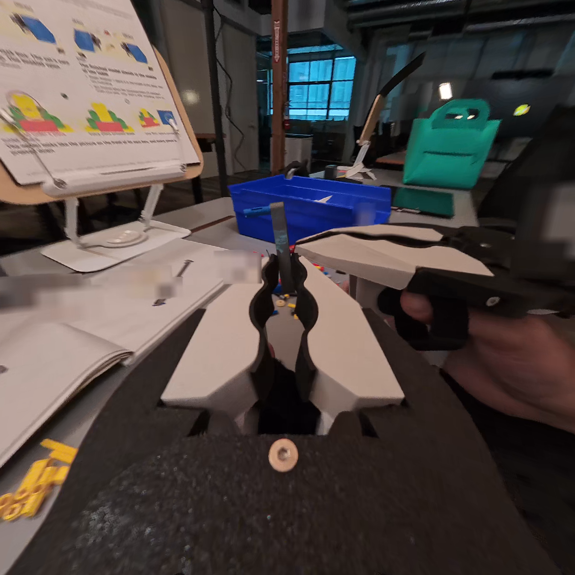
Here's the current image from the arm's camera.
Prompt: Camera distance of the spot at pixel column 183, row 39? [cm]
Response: 362.0 centimeters.

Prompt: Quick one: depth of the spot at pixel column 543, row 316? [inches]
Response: 5.2 inches.

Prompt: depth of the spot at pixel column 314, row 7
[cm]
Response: 420.0 centimeters.

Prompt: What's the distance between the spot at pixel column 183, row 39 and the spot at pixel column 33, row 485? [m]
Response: 5.362 meters.

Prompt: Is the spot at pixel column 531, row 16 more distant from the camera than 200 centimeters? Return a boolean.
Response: True

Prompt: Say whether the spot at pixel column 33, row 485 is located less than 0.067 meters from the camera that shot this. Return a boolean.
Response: False

